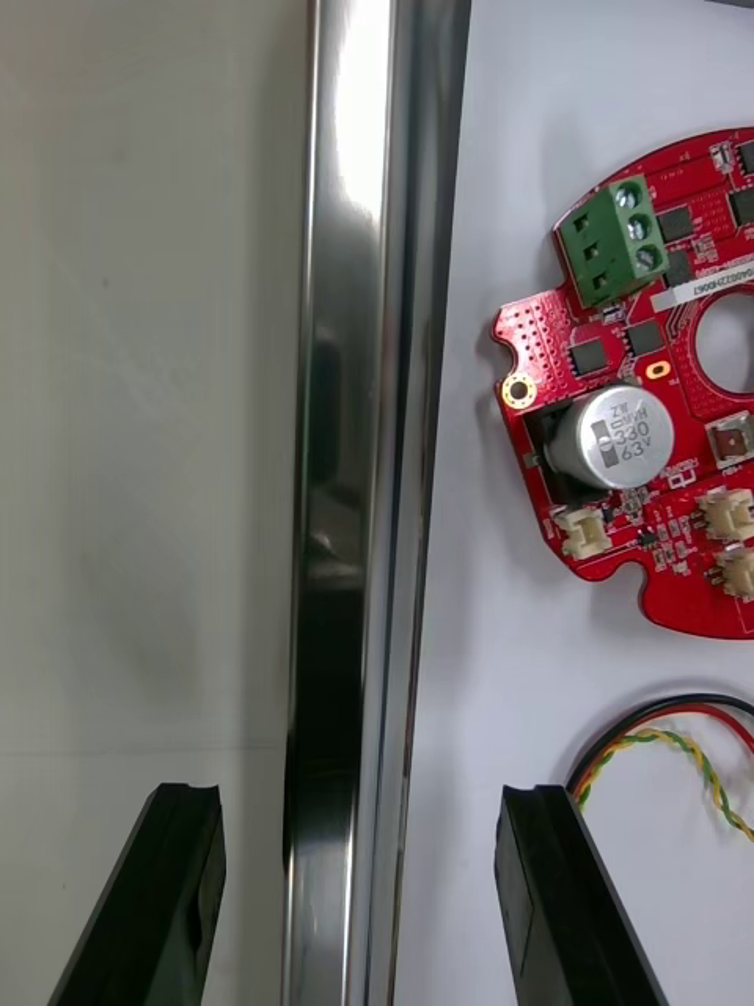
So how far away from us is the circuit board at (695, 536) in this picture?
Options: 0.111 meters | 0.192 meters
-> 0.111 meters
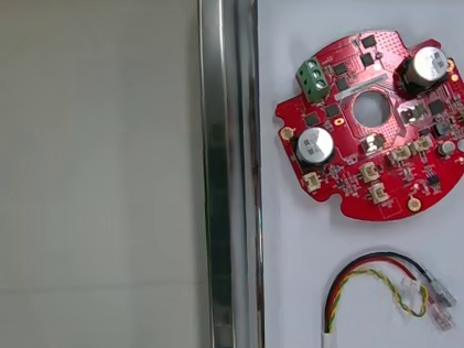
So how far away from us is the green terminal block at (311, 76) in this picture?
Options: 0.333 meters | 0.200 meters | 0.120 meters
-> 0.200 meters
